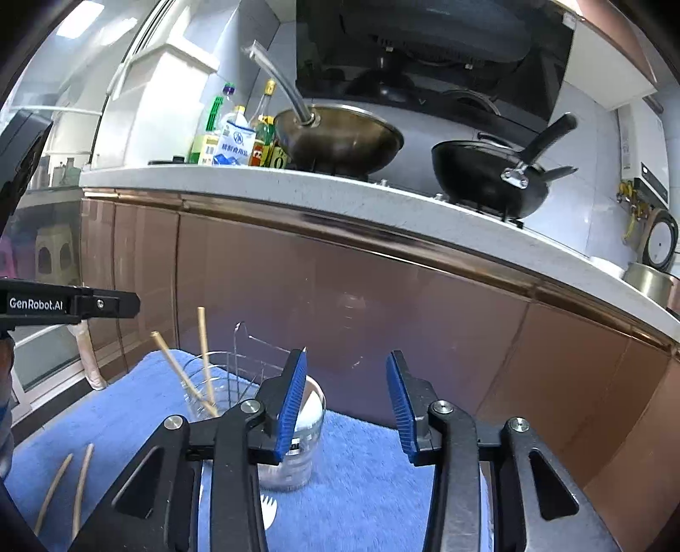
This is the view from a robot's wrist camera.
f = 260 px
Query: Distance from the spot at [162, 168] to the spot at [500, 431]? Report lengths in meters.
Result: 0.535 m
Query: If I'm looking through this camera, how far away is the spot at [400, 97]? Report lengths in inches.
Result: 26.7 in
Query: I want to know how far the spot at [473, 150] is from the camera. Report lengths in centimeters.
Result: 43.3 cm
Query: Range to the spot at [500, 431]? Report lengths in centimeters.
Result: 6.7 cm
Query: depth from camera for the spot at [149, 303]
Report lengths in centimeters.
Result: 43.2 cm
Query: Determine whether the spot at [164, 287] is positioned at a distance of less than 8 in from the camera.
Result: No
